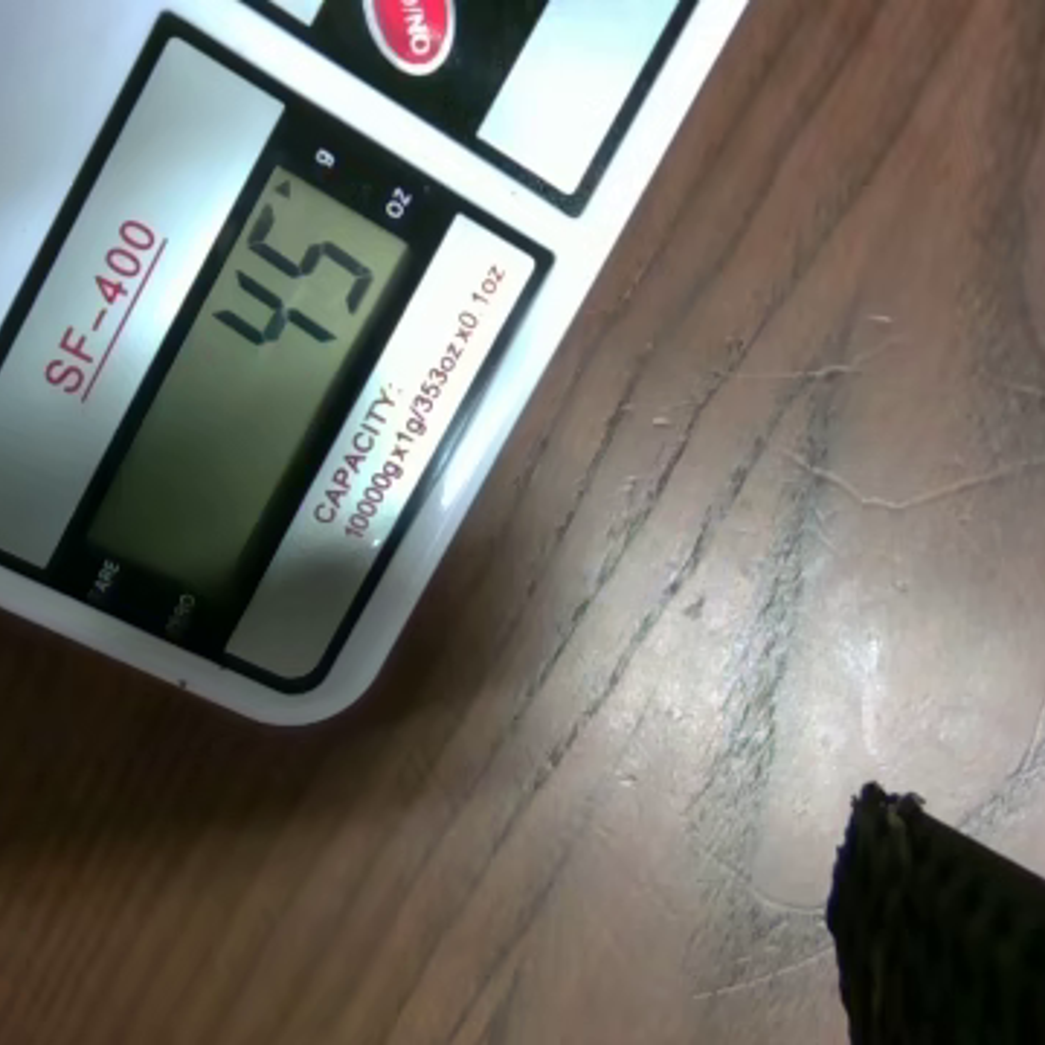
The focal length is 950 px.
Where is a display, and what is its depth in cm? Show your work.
Location: (312, 262)
Edge pixels: (161, 572), (347, 208)
Apparent size = √((347 - 161)² + (572 - 208)²) = 409 px
Real size ≈ 5.2 cm
Depth = focal length × real size / apparent size = 950 × 5.2 / 409 = 12.1 cm
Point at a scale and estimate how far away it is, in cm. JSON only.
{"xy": [117, 338], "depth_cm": 11.6}
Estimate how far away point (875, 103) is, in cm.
14.1
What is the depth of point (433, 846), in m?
0.149
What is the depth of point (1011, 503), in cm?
15.1
